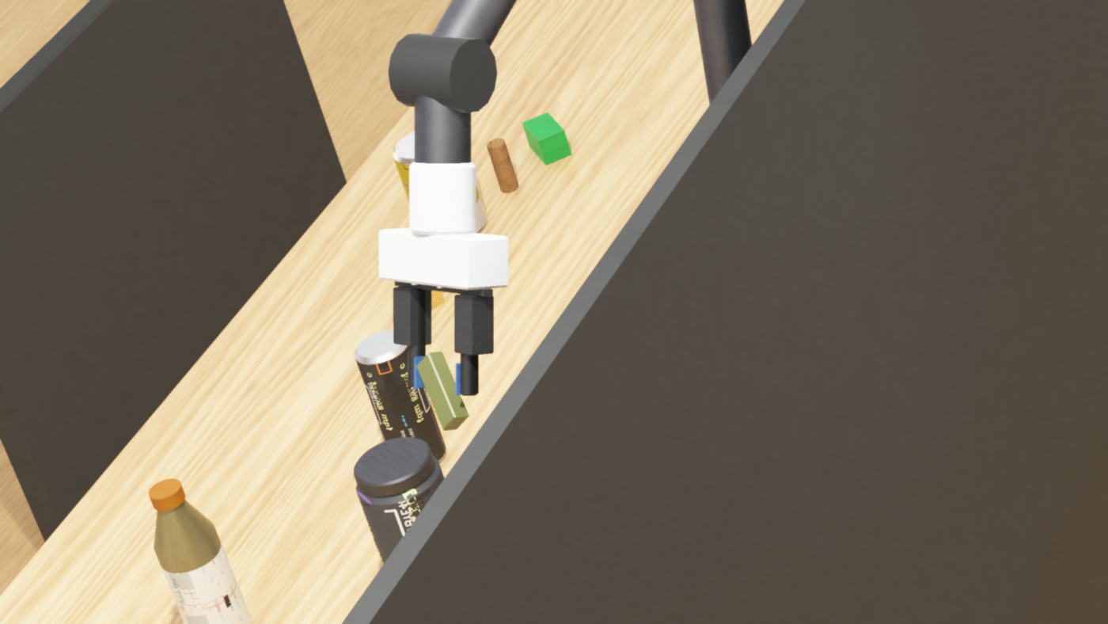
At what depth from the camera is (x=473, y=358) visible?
8.186ft

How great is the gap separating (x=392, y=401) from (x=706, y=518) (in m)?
0.57

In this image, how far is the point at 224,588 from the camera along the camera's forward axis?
2.83 meters

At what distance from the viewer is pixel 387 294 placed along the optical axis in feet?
10.99

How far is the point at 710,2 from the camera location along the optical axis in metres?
2.74

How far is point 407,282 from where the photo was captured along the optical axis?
8.293ft

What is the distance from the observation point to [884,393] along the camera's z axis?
110.55 inches

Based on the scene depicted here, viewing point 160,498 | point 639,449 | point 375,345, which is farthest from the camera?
point 375,345

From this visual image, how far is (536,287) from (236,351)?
323mm

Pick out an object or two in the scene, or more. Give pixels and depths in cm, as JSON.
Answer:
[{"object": "block", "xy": [442, 390], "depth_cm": 251.8}, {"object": "cylinder", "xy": [502, 165], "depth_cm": 344.8}]

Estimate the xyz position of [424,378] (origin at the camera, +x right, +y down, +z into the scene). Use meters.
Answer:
(-0.102, 0.053, 2.536)

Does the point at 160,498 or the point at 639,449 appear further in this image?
the point at 160,498

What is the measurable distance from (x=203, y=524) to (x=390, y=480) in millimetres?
172

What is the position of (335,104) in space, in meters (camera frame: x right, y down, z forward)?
(-0.368, -0.350, 5.417)

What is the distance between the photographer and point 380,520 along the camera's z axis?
2.81 m

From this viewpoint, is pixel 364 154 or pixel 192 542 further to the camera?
pixel 364 154

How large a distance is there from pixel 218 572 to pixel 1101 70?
108.8 centimetres

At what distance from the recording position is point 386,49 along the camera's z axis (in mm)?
5544
